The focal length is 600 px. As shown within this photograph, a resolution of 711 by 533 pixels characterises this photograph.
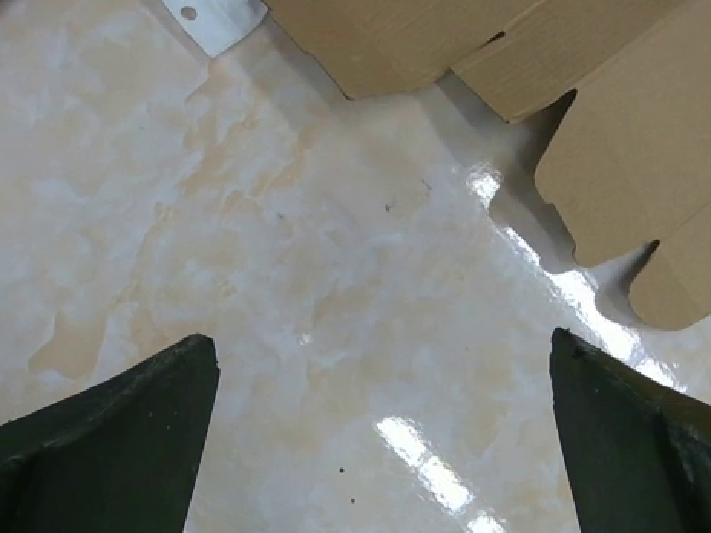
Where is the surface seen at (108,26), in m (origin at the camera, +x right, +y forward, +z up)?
(-0.126, 0.308, 0.122)

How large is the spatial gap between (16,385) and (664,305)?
1.071ft

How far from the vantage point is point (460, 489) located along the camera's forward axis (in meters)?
0.295

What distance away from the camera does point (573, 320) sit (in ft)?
1.004

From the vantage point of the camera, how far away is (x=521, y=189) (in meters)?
0.311

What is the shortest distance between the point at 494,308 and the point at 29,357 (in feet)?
0.751

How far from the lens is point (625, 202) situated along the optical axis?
294mm

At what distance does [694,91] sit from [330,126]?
18.6 centimetres

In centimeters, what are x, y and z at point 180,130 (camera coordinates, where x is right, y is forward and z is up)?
(-8.8, 30.5, 6.8)

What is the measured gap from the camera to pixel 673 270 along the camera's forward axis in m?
0.309

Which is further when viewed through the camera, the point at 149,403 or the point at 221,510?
the point at 221,510

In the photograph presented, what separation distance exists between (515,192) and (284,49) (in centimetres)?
14.1

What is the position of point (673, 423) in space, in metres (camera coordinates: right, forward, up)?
(0.047, 0.086, -0.023)

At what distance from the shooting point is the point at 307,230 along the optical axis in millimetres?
303

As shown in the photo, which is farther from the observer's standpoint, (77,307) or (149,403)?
(77,307)

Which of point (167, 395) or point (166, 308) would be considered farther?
point (166, 308)

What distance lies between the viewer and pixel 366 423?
11.64 inches

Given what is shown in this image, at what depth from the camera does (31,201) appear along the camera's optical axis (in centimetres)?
29.8

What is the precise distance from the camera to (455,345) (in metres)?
0.302

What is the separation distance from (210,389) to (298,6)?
0.219 m

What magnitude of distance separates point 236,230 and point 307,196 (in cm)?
3.9

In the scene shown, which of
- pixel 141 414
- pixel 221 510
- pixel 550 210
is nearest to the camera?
pixel 141 414

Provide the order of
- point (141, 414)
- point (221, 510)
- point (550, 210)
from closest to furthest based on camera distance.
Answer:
1. point (141, 414)
2. point (221, 510)
3. point (550, 210)
